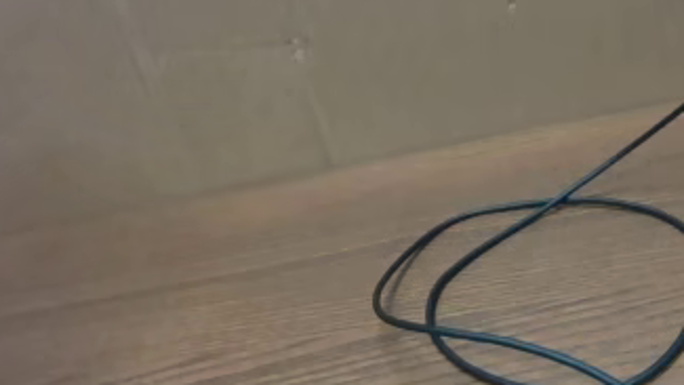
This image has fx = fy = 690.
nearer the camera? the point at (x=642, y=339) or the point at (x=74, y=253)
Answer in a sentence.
The point at (x=642, y=339) is closest.
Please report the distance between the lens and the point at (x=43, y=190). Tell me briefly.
Maybe 740mm.
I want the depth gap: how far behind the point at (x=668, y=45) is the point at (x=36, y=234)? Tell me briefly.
By about 188mm.
